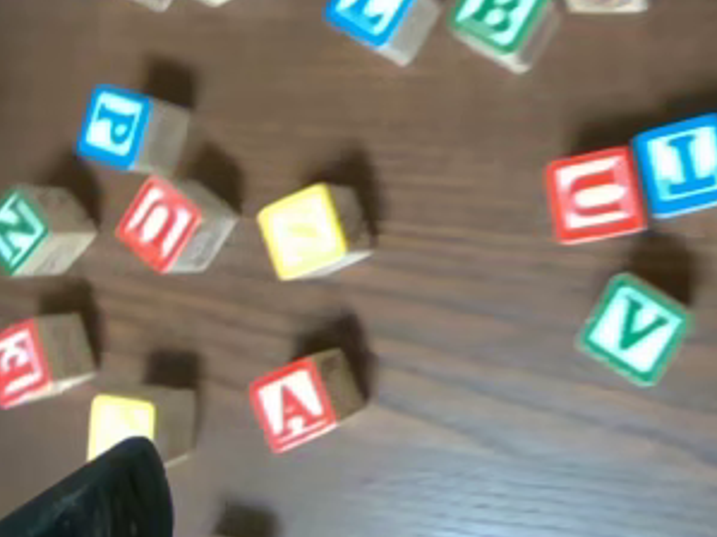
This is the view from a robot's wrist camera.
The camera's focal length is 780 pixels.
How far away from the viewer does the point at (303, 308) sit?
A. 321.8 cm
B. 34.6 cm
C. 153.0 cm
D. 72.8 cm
B. 34.6 cm
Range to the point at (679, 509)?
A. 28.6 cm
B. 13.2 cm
A. 28.6 cm
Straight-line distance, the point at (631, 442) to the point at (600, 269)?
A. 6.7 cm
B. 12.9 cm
A. 6.7 cm
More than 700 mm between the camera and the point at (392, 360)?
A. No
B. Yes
A. No
